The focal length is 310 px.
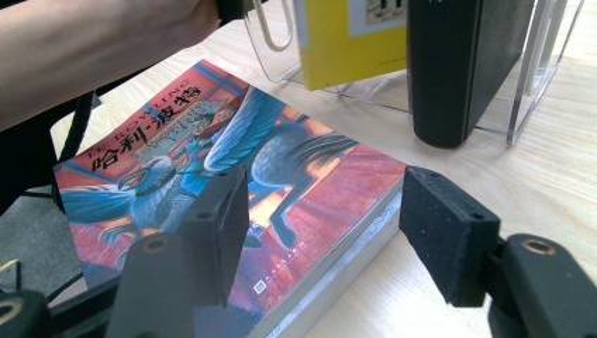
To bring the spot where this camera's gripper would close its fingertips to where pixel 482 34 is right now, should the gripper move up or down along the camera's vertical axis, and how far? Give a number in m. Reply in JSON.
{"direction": "up", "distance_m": 0.083}

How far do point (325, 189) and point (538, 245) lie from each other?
110 mm

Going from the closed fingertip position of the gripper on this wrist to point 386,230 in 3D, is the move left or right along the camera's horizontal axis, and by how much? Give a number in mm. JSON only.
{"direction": "right", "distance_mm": 42}

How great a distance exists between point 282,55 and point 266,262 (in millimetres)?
330

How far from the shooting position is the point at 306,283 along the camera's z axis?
0.143 meters

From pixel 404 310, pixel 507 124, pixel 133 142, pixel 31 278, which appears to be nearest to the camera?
pixel 404 310

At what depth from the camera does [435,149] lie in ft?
0.766

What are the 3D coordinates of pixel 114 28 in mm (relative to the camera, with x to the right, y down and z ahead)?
(-120, -92, 200)

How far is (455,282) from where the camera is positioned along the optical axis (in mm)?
74

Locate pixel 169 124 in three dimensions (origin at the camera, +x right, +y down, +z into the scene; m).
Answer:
(-0.110, -0.037, 0.261)

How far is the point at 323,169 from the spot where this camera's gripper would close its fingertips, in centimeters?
6.7

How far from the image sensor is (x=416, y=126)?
237 mm

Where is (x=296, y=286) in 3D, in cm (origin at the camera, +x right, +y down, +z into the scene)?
(-0.1, 5.3, 13.8)

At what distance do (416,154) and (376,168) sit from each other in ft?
0.276

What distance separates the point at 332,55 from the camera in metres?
0.257

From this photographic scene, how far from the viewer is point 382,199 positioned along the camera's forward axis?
0.509 ft

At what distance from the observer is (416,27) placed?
0.186m

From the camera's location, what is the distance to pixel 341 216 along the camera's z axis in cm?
15.4

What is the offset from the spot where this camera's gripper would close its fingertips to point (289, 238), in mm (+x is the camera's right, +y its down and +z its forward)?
(-13, 29, 42)

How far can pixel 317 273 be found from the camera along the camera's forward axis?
0.147m

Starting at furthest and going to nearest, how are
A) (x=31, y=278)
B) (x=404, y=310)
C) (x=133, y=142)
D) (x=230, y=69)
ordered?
(x=31, y=278)
(x=230, y=69)
(x=133, y=142)
(x=404, y=310)

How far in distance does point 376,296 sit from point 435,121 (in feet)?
0.417

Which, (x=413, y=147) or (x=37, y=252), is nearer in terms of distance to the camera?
(x=413, y=147)

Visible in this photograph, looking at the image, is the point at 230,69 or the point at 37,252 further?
the point at 37,252

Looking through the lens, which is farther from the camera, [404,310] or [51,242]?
[51,242]

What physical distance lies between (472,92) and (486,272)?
0.161 meters

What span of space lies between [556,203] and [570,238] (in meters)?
0.024
